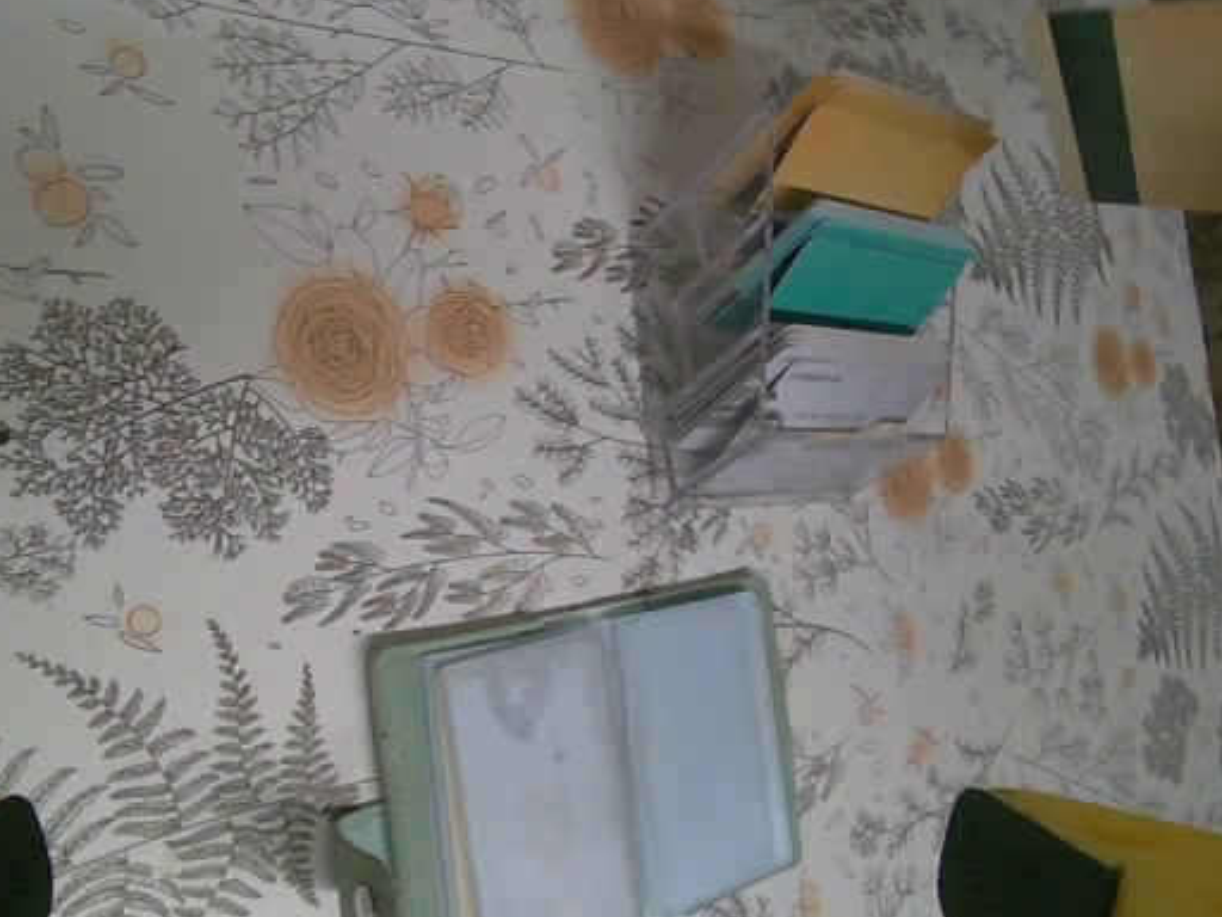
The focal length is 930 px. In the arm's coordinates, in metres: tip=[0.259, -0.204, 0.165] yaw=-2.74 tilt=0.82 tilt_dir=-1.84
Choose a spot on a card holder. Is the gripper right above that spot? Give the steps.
Card holder: pixel (588, 796)
Spot straight below the gripper: (133, 732)
Offset right in the image ~ 0.131 m
Offset up in the image ~ -0.025 m
Image right, in the arm's axes = (cos(yaw), sin(yaw)) = (cos(-2.74), sin(-2.74)) = (-0.920, -0.391)
Image up, in the arm's axes = (-sin(yaw), cos(yaw)) = (0.391, -0.920)
Move = offset right * image right + offset up * image up = 0.131 * (-0.920, -0.391) + (-0.025) * (0.391, -0.920) = (-0.130, -0.028) m
Target = tip + move = (0.259, -0.204) + (-0.130, -0.028) = (0.129, -0.232) m
Length of the move = sqrt((-0.130)**2 + (-0.028)**2) = 0.133 m
Lined up (within 0.02 m)? 0.133 >= 0.02, so no
